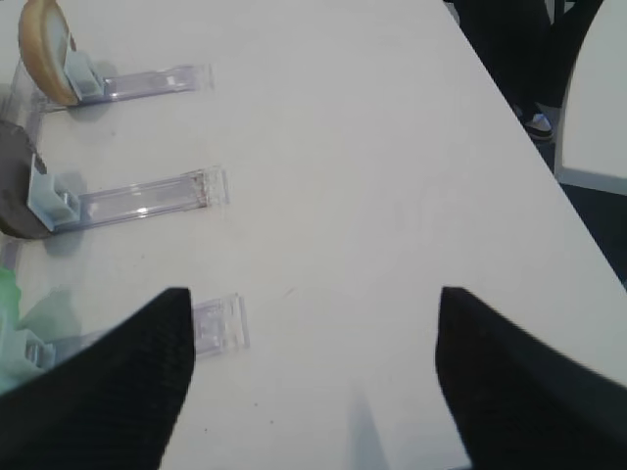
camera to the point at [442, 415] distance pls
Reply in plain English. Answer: The point at [442, 415] is at a depth of 301 millimetres.
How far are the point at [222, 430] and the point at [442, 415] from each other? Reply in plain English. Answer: The actual distance between the point at [222, 430] and the point at [442, 415] is close to 137 millimetres.
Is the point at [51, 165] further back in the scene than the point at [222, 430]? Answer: yep
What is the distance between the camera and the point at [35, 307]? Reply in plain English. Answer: The camera sees the point at [35, 307] at a depth of 352 millimetres.
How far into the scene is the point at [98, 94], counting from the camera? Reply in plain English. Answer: The picture puts the point at [98, 94] at a depth of 470 millimetres.
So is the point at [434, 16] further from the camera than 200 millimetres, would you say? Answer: yep
